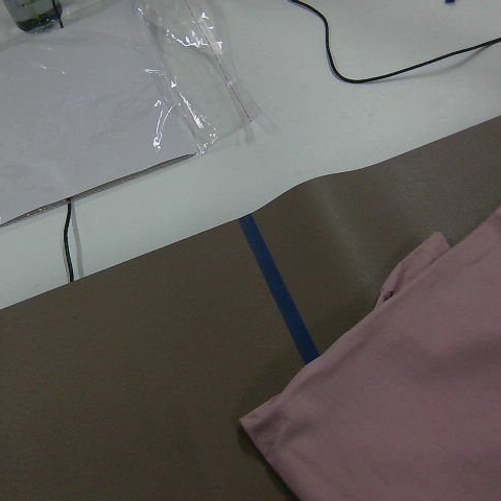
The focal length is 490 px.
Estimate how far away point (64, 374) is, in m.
0.303
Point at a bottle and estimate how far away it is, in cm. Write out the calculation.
Location: (37, 18)
Endpoints: (12, 15), (60, 15)
Apparent size = 60 − 12 = 48 px
Physical size ≈ 6.5 cm
Distance = focal length × physical size / apparent size = 490 × 6.5 / 48 = 66.4 cm
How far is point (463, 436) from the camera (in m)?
0.246
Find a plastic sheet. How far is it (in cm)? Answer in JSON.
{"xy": [41, 120], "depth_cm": 56.9}
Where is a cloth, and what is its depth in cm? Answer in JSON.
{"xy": [424, 406], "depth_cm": 25.7}
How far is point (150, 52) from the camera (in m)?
0.599
